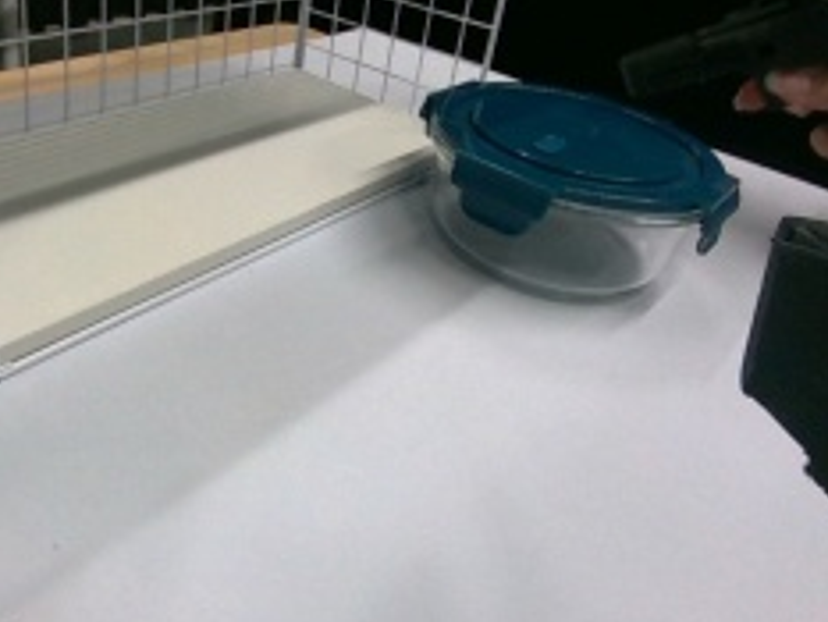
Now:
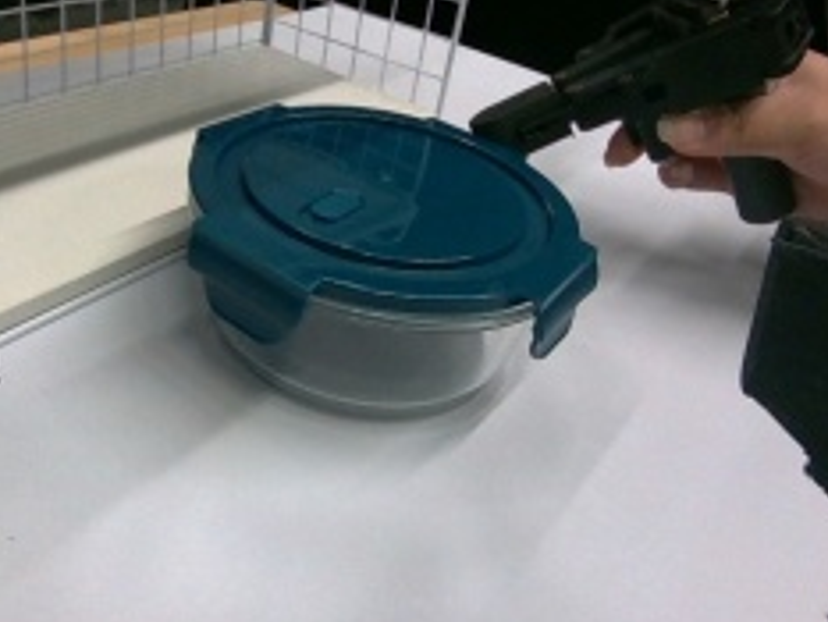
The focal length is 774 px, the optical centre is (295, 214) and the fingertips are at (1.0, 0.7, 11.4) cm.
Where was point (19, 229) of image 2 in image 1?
[63, 245]
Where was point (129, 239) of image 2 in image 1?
[171, 257]
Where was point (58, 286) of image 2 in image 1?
[102, 301]
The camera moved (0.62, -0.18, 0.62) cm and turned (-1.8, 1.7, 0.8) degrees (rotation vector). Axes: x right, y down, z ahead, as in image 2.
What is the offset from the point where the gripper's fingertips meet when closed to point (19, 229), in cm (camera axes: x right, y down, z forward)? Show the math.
Match in image 1: (63, 245)
Lens distortion: small
Corrected for the turn = (63, 245) rotated by (1.8, -1.7, -0.8) degrees = (38, 224)
Shift in x = 38 − 19 = 19 px
Pixels from centre = 38 − 295 = -257 px
Depth = (focal length × move right − pixels from centre × move ahead) / shift = (774 × 0.62 − (-257) × 0.62) / 19 = (479.88 − (-159.34)) / 19 = 639.22 / 19 = 33.6 cm
Right of the camera = (x − centre x) × depth / focal length = (19 − 295) × 33.6 / 774 = -12.0 cm
Down from the camera = (y − centre y) × depth / focal length = (229 − 214) × 33.6 / 774 = 0.7 cm
Offset = (right, down, depth) − fingertips = (-12.0, 0.7, 33.6) − (1.0, 0.7, 11.4) = (-13.0, 0.0, 22.2) cm
Between the fingers? no
